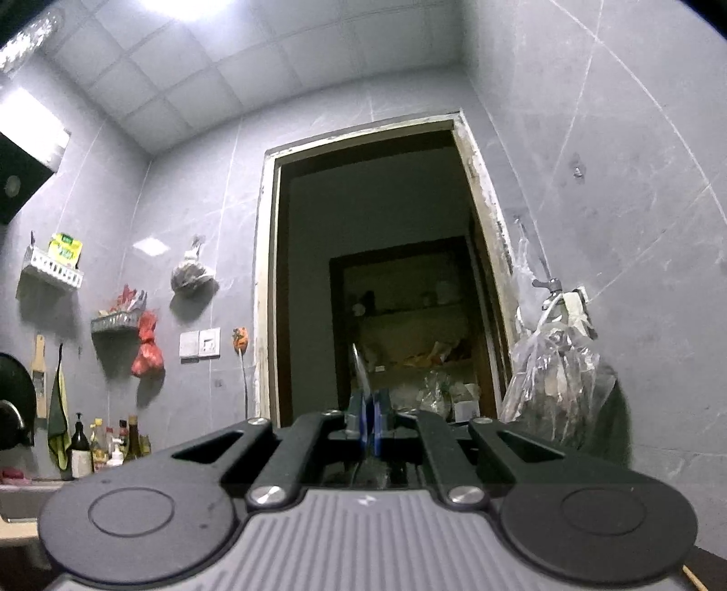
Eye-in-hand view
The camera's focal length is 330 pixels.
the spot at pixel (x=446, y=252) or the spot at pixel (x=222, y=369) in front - The spot at pixel (x=222, y=369).
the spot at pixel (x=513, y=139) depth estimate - 84.9 centimetres.
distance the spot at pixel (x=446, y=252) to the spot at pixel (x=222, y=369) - 171.5 centimetres.
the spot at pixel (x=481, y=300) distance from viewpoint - 202.0 centimetres.
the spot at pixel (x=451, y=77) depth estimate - 110.9 centimetres.
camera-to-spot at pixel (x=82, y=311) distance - 97.8 centimetres.
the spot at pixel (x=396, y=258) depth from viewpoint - 227.9 centimetres.
